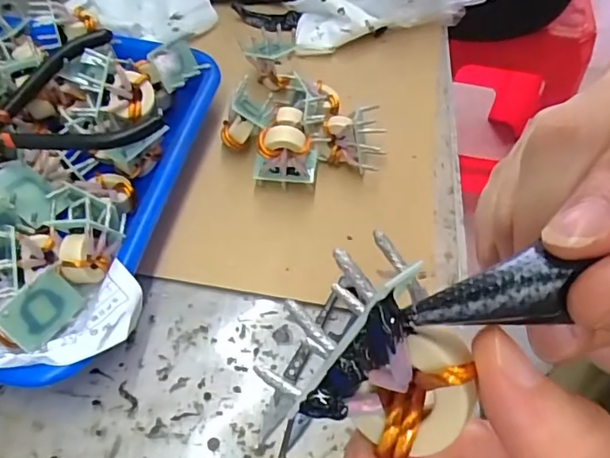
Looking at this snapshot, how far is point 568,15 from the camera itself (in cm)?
91.9

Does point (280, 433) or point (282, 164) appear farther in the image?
point (282, 164)

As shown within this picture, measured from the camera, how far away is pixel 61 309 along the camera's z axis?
0.27 metres

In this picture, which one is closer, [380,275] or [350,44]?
[380,275]

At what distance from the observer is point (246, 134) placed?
347 mm

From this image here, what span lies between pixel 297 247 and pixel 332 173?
6.7cm

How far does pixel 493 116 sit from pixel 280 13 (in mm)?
1049

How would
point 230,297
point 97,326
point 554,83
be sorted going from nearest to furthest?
point 97,326
point 230,297
point 554,83

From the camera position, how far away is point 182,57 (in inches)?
14.09

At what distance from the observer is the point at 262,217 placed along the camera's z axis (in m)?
0.33

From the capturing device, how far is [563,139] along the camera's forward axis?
11.4cm

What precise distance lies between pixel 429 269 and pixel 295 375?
0.346 ft

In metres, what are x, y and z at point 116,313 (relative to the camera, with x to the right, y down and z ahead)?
(-0.091, 0.041, 0.254)

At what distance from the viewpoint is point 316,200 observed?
0.34m

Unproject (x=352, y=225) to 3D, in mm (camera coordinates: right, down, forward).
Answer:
(30, -2, 333)

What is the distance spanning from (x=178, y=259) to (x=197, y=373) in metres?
0.07

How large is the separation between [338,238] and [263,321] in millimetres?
71

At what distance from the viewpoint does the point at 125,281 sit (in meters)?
0.26

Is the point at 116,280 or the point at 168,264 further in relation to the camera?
the point at 168,264

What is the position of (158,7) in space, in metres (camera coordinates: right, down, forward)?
(-0.116, -0.174, 0.425)

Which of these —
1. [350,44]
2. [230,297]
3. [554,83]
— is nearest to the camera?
[230,297]

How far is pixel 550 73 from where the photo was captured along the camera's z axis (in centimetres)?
96.3

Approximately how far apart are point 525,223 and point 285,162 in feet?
0.75
